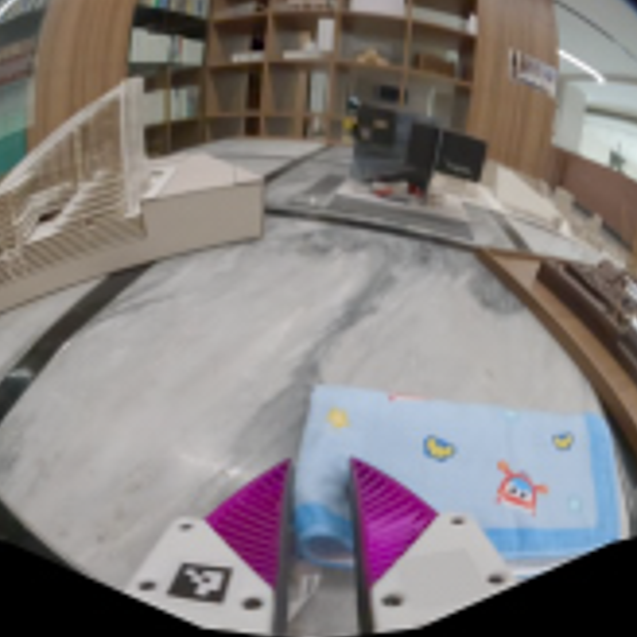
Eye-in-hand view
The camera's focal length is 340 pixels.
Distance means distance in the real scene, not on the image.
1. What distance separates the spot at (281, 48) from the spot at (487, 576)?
About 307.6 cm apart.
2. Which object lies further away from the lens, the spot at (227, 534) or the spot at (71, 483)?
That would be the spot at (71, 483).
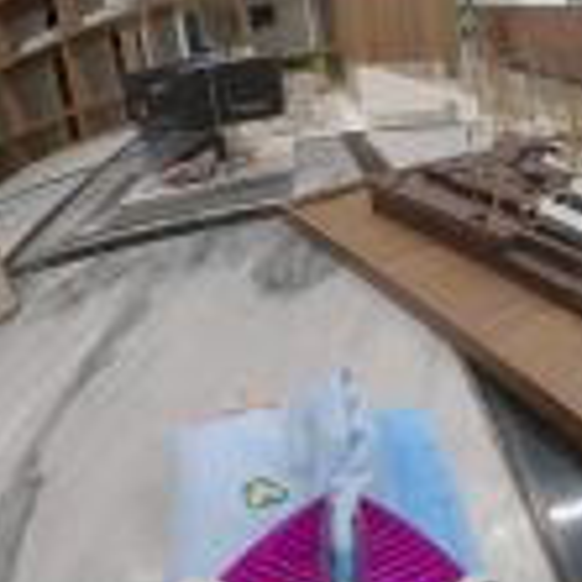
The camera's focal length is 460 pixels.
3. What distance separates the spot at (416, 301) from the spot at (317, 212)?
About 22.7 cm apart.
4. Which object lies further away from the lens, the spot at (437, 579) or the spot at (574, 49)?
That would be the spot at (574, 49).
